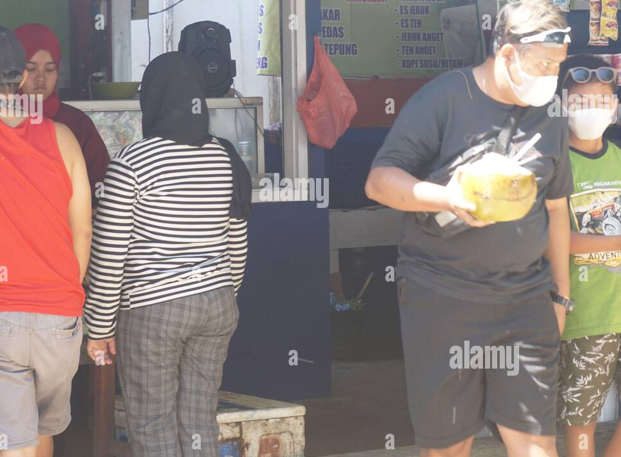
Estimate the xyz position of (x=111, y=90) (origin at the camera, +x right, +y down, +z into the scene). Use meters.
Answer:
(-1.06, -0.73, 6.06)

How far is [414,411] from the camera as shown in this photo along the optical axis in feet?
11.7

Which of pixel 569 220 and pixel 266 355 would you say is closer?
pixel 569 220

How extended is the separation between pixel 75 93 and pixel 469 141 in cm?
518

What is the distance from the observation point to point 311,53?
20.4 feet

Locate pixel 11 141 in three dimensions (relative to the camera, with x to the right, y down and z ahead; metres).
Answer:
(-0.91, -0.27, 3.47)

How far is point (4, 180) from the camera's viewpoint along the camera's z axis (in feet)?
11.3

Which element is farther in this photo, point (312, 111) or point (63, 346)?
point (312, 111)

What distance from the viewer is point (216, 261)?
393cm

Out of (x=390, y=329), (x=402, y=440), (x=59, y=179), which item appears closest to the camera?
(x=59, y=179)

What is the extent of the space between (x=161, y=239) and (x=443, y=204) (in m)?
1.09

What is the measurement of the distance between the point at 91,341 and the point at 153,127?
0.75 m

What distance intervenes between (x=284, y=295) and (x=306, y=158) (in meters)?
0.76

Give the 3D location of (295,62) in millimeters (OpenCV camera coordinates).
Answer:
(-80, -897, 6189)

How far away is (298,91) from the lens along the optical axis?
6.19m

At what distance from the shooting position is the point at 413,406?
11.8 ft

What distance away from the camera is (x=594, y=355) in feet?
13.2

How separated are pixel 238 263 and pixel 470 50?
6303 mm

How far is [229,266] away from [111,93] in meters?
2.32

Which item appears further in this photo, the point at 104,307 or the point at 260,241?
the point at 260,241

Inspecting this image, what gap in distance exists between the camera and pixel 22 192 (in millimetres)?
3487

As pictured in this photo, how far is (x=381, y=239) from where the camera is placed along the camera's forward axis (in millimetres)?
8321

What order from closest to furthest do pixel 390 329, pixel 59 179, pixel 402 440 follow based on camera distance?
pixel 59 179 → pixel 402 440 → pixel 390 329
